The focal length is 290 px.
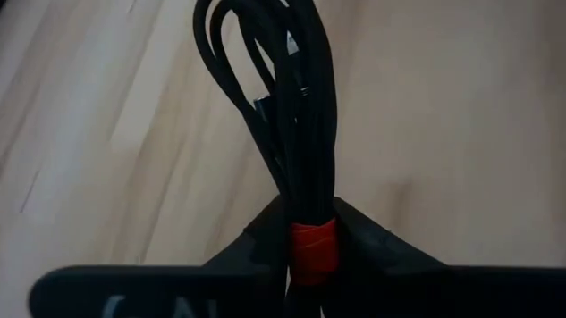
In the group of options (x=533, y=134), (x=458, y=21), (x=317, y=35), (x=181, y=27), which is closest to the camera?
(x=317, y=35)

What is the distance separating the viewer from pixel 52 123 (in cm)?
18.8

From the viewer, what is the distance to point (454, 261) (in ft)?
0.462

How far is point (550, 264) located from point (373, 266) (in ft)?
0.444

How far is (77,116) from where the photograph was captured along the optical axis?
7.39 inches

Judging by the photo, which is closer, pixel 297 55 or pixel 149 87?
pixel 297 55

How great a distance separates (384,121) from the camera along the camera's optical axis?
0.166 m

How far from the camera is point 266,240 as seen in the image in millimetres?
70

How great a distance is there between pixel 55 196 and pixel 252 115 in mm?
151

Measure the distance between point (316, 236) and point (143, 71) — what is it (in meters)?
0.173

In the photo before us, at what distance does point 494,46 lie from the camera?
174mm

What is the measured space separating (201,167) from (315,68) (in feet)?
0.347

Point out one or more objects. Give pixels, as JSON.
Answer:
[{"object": "black coiled USB-C cable", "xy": [283, 97]}, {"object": "red tie", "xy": [312, 245]}]

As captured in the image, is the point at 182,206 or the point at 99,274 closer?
the point at 99,274

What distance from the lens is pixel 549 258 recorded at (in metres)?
0.137

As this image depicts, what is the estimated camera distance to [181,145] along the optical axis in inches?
6.85

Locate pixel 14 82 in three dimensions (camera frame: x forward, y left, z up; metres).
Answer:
(0.202, 0.187, 0.053)

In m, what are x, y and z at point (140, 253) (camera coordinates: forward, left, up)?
(0.156, 0.077, -0.051)
